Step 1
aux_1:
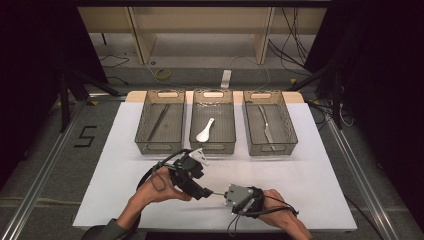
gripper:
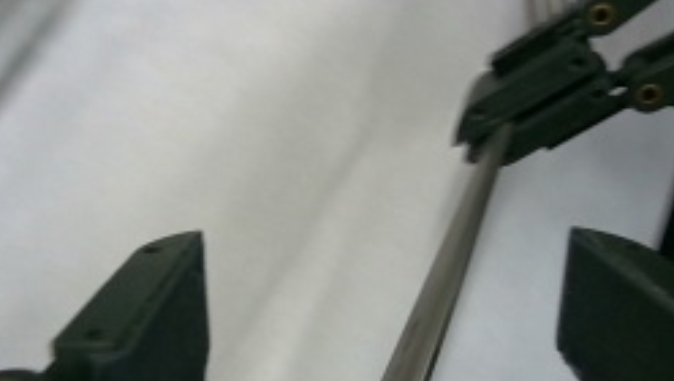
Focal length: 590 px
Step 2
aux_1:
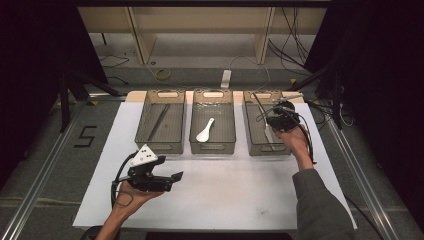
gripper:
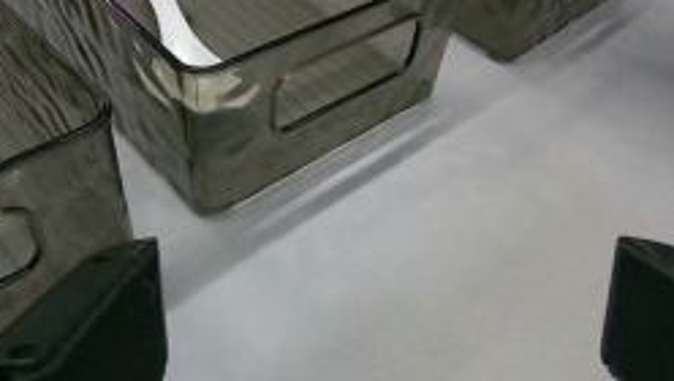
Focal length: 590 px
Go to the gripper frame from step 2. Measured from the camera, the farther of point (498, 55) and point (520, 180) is point (498, 55).
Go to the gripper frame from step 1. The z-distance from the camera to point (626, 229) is 21.3 centimeters.
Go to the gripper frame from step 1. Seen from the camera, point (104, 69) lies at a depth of 20.3 centimeters.
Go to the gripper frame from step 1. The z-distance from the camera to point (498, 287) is 20.0 centimeters.
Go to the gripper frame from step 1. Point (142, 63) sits 20.6 centimeters from the camera.
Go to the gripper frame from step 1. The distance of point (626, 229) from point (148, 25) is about 18.6 centimeters.
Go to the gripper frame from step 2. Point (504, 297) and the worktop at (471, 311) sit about 1.6 centimeters from each other.
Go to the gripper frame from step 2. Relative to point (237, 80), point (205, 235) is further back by 3.9 centimeters.
